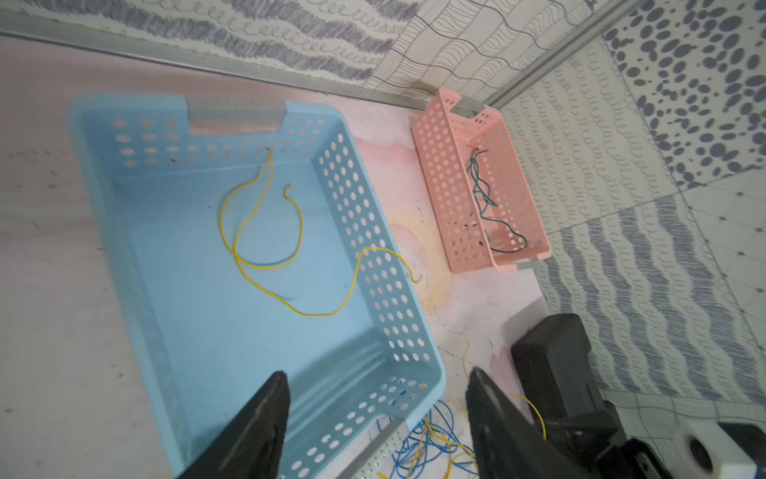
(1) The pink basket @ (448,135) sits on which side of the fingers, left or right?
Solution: Right!
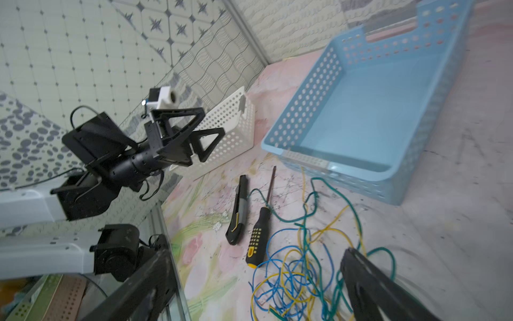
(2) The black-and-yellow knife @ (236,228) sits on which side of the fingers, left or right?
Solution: Left!
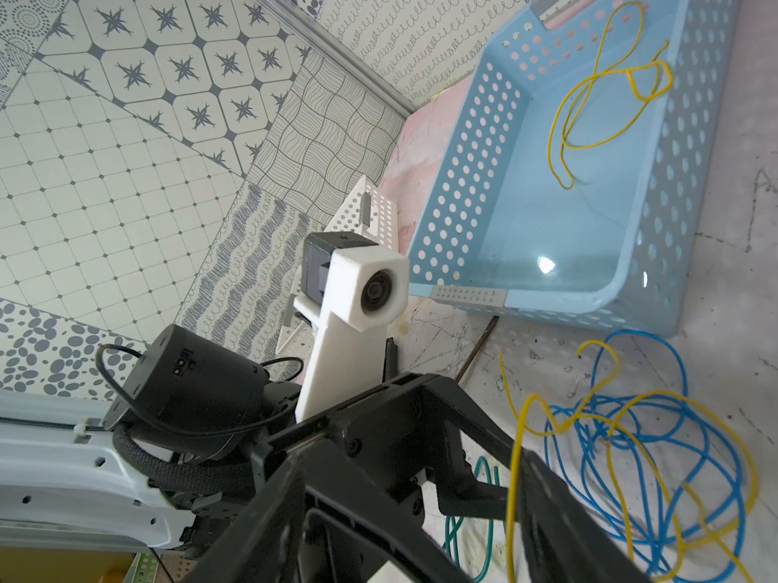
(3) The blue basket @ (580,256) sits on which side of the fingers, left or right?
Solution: Right!
